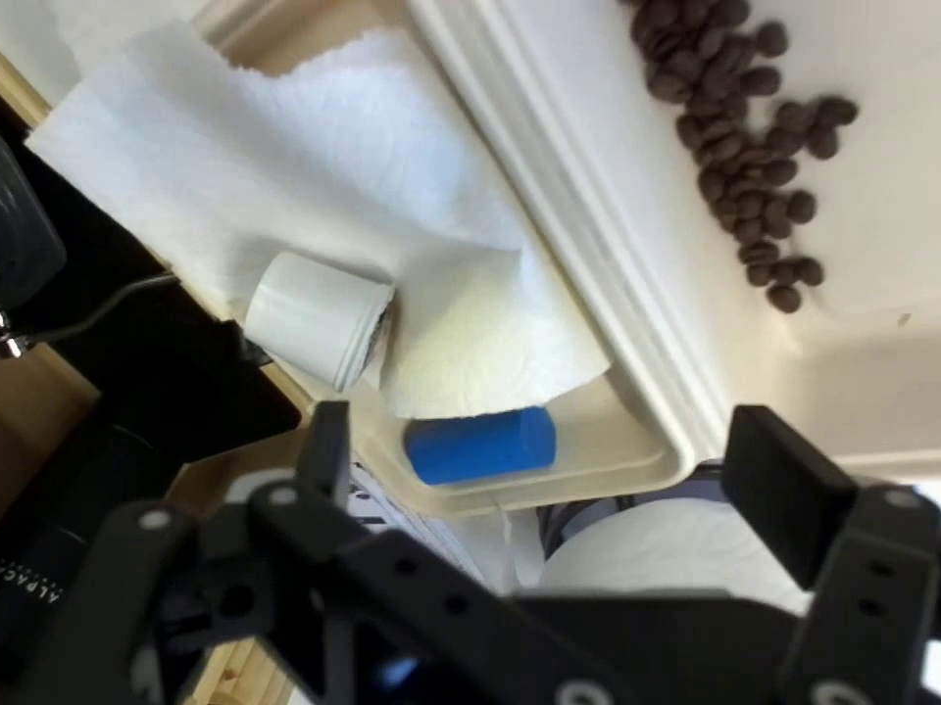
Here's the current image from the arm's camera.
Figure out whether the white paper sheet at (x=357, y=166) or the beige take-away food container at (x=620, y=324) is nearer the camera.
The white paper sheet.
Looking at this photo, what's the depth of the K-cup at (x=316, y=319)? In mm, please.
216mm.
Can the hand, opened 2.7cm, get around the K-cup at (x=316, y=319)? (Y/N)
N.
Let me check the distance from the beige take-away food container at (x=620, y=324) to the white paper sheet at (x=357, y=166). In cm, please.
10.1cm.
